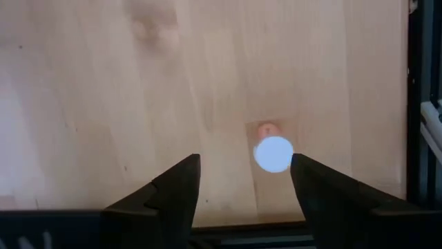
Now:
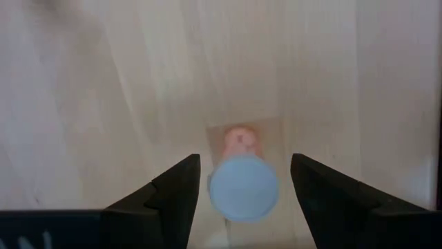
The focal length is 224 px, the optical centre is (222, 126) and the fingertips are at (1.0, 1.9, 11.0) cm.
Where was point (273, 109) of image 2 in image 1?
[291, 109]
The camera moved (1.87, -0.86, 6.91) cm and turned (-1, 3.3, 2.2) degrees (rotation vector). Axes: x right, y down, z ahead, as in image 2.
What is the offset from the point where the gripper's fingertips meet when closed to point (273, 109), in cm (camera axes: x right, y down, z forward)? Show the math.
Same point in image 1: (291, 109)
Lens distortion: small
Without the rotation = (291, 109) rotated by (1, -3.3, -2.2) degrees = (276, 103)
Parallax in y = 103 - 109 = -6 px, too small to triangulate
Estimated depth ≈ 13.4 cm
Right of the camera = (x - centre x) * depth / focal length = (273 - 222) * 13.4 / 224 = 3.1 cm
Down from the camera = (y - centre y) * depth / focal length = (109 - 126) * 13.4 / 224 = -1.0 cm
From the fingertips = (right, down, depth) - fingertips = (3.1, -1.0, 13.4) - (1.0, 1.9, 11.0) = (2.1, -2.9, 2.4) cm
Between the fingers? no
